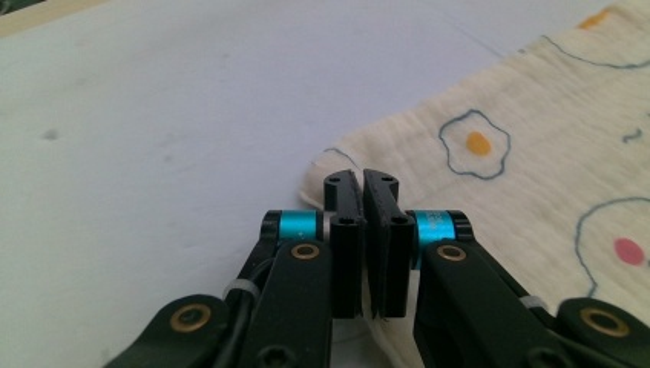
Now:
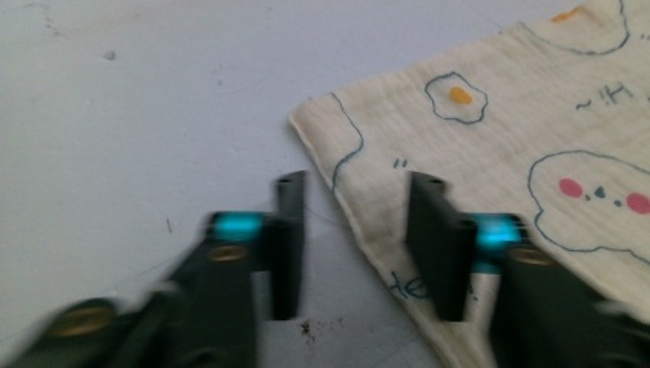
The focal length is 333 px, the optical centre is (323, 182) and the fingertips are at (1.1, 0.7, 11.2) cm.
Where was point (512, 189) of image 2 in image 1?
[558, 255]
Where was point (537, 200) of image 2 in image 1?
[588, 269]
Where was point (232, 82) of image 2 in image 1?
[182, 155]
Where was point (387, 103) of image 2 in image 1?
[396, 155]
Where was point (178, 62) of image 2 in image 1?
[125, 135]
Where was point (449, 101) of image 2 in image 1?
[466, 150]
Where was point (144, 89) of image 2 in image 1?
[87, 175]
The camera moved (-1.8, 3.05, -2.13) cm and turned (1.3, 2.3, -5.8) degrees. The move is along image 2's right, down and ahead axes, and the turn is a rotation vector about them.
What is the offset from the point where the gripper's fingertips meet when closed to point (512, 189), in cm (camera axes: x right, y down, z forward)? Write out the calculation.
Same point in image 1: (558, 255)
Lens distortion: small
With the camera's turn undone = (558, 255) rotated by (-1.3, -2.3, 5.8) degrees = (531, 283)
Disparity in y = 283 − 189 = 94 px
Pixels from centre = 283 − 182 = 101 px
Depth = (focal length × move down − pixels from centre × move ahead) / disparity = (333 × 3.05 − 101 × (-2.13)) / 94 = (1015.65 − (-215.13)) / 94 = 1230.78 / 94 = 13.1 cm
Right of the camera = (x − centre x) × depth / focal length = (512 − 323) × 13.1 / 333 = 7.4 cm
Down from the camera = (y − centre y) × depth / focal length = (189 − 182) × 13.1 / 333 = 0.3 cm
Offset = (right, down, depth) − fingertips = (7.4, 0.3, 13.1) − (1.1, 0.7, 11.2) = (6.3, -0.4, 1.9) cm
Would closing now pinch that exact spot? no
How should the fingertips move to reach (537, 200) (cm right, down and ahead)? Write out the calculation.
Same point in image 1: (588, 269)
Lens distortion: small
With the camera's turn undone = (588, 269) rotated by (-1.3, -2.3, 5.8) degrees = (558, 300)
Disparity in y = 300 − 200 = 100 px
Pixels from centre = 300 − 182 = 118 px
Depth = (focal length × move down − pixels from centre × move ahead) / disparity = (333 × 3.05 − 118 × (-2.13)) / 100 = (1015.65 − (-251.34)) / 100 = 1266.99 / 100 = 12.7 cm
Right of the camera = (x − centre x) × depth / focal length = (537 − 323) × 12.7 / 333 = 8.2 cm
Down from the camera = (y − centre y) × depth / focal length = (200 − 182) × 12.7 / 333 = 0.7 cm
Offset = (right, down, depth) − fingertips = (8.2, 0.7, 12.7) − (1.1, 0.7, 11.2) = (7.1, 0.0, 1.5) cm
Would closing now pinch that exact spot? no
